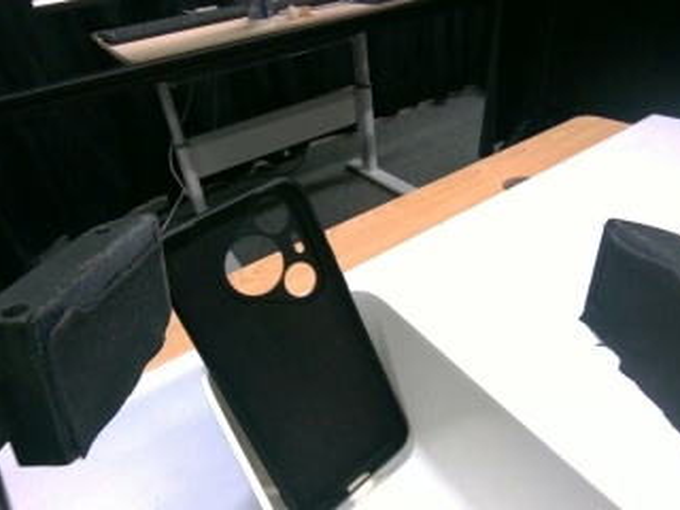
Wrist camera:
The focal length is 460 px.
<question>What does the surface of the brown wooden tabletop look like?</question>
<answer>It has a light brown wood-grain look.</answer>
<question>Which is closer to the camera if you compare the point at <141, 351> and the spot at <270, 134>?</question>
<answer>the point at <141, 351></answer>
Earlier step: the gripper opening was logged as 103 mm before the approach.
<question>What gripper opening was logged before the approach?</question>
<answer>103 mm</answer>
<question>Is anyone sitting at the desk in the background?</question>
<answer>No, nobody is sitting there.</answer>
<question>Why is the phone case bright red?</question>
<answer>The phone case isn't red; it is black.</answer>
